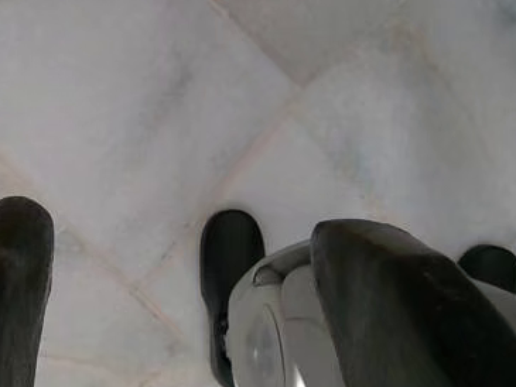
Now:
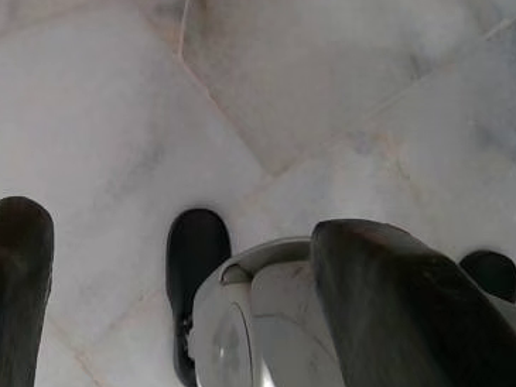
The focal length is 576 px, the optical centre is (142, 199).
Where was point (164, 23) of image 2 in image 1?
out of view
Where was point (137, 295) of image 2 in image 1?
[184, 222]
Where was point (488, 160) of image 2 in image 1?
[515, 40]
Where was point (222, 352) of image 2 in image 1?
moved
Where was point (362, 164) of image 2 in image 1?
[389, 62]
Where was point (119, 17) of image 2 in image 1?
out of view
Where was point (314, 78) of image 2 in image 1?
out of view
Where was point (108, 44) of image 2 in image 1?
out of view
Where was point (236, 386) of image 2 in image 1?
moved
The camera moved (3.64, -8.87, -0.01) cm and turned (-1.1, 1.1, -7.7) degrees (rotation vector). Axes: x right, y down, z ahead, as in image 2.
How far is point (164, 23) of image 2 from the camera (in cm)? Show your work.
Same point in image 1: out of view, so can't triangulate
Depth: about 63.2 cm
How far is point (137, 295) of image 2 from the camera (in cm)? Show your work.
Same point in image 1: (184, 222)
Lens distortion: small
With the camera's turn undone = (184, 222) rotated by (1.1, -1.1, 7.7) degrees = (170, 216)
Disparity in y = 216 - 295 = -79 px
Pixels from centre = 216 - 199 = 17 px
Depth = (focal length * move down - pixels from centre * move ahead) / disparity = (576 * (-8.87) - 17 * (-0.01)) / (-79) = (-5109.12 - (-0.17)) / (-79) = -5108.95 / (-79) = 64.7 cm
